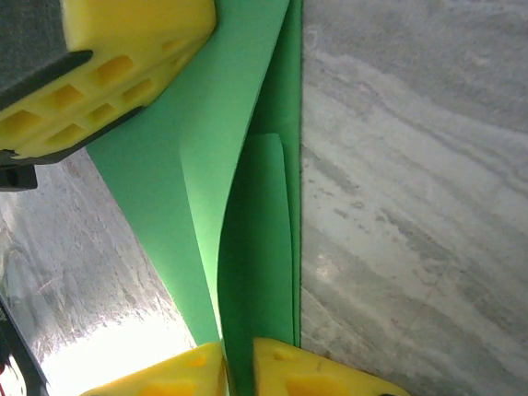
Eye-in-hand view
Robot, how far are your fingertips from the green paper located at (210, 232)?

3.4 cm.

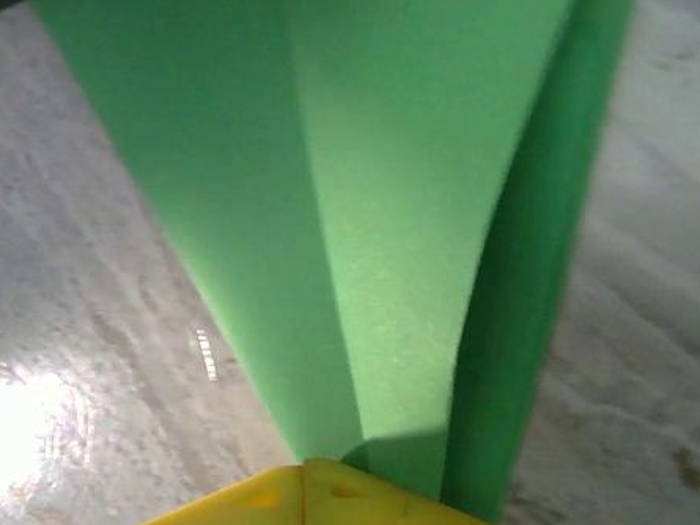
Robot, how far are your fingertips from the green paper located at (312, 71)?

6.2 cm.

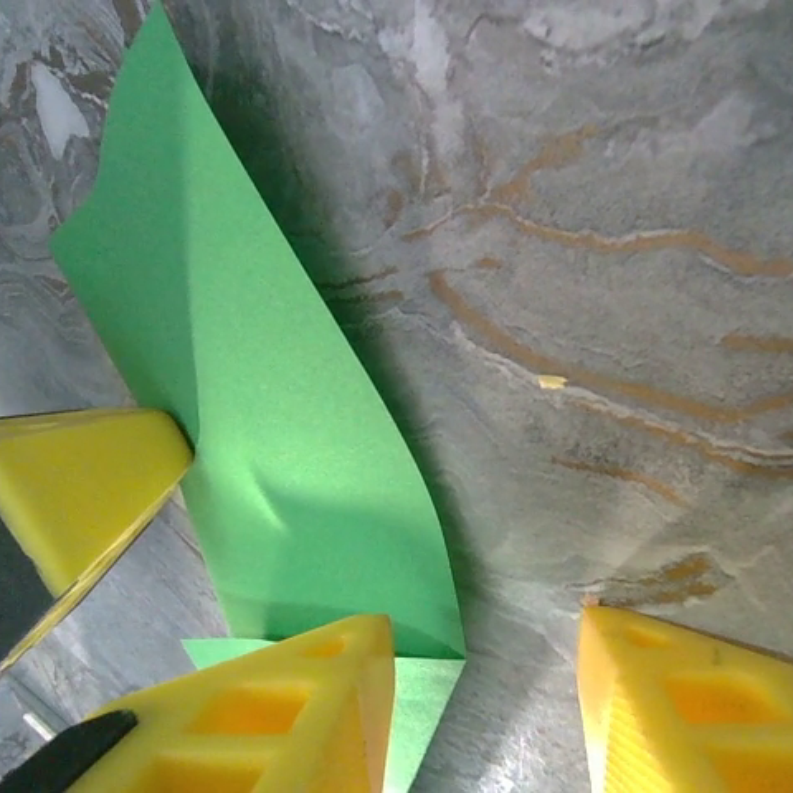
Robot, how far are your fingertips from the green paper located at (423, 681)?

3.5 cm.

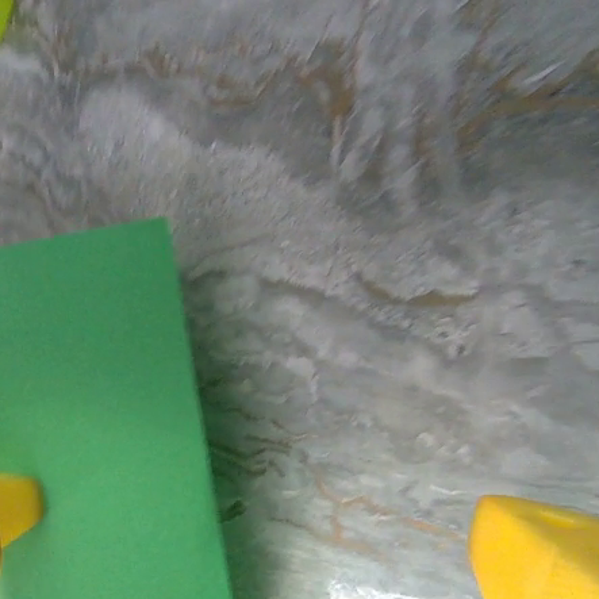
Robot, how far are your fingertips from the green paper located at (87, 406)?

10.9 cm.

